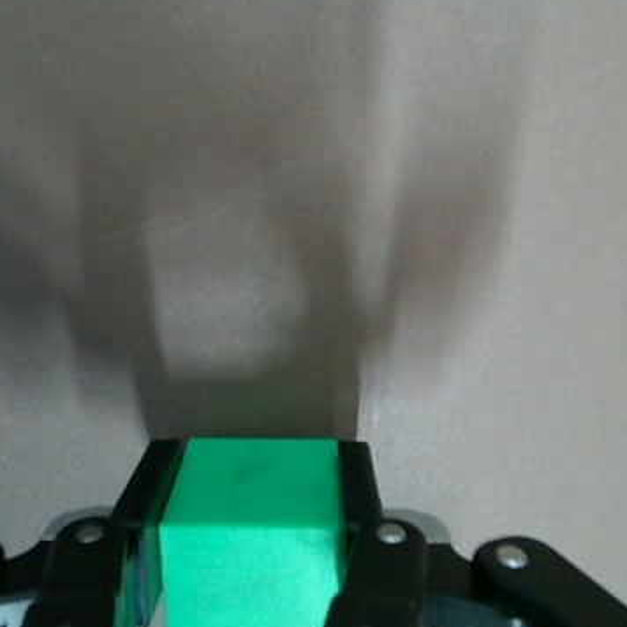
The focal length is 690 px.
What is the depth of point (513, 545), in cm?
11.1
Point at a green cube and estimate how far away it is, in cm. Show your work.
Location: (250, 531)
Edges: (161, 553), (340, 553)
Span in the image = 340 - 161 = 179 px
True span ≈ 3.2 cm
Distance from the camera = focal length * true span / span in the image = 690 * 3.2 / 179 = 12.3 cm
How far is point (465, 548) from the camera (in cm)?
17.2
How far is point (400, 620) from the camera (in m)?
0.09
